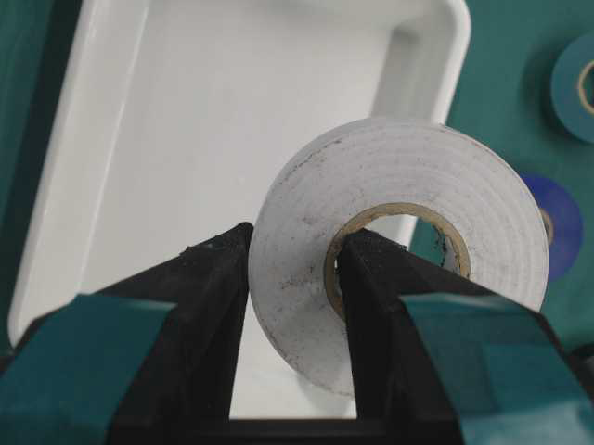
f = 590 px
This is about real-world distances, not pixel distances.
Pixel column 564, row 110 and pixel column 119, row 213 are 30 centimeters apart.
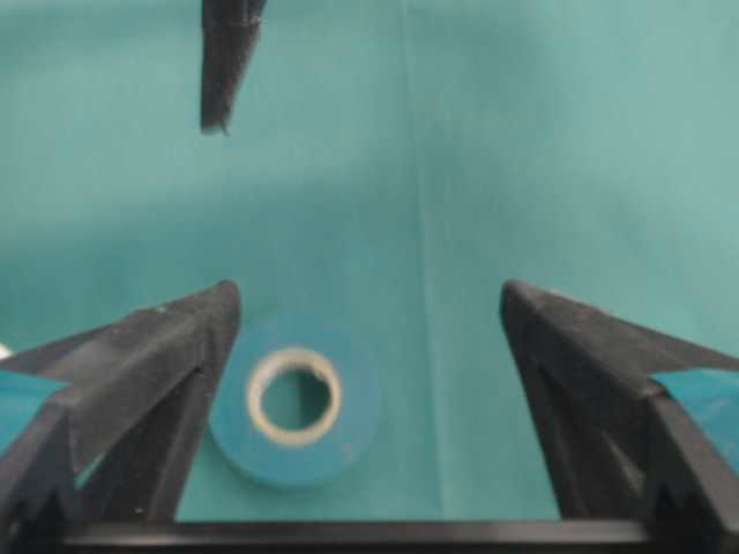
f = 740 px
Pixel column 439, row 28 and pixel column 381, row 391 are 19 centimeters apart.
